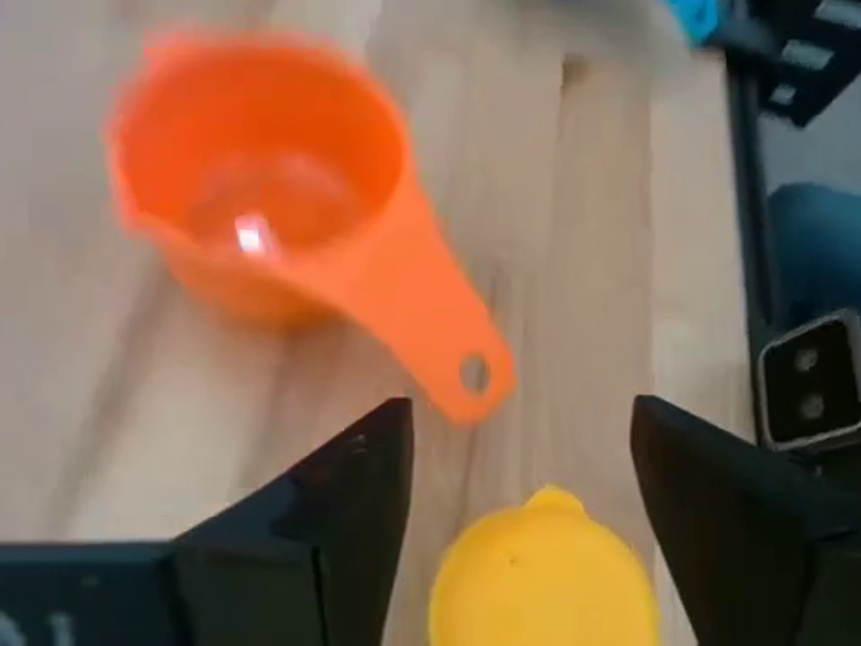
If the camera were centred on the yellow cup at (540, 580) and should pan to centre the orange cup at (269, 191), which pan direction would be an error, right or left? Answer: Right
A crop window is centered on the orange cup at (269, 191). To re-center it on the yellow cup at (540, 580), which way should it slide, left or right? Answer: Right
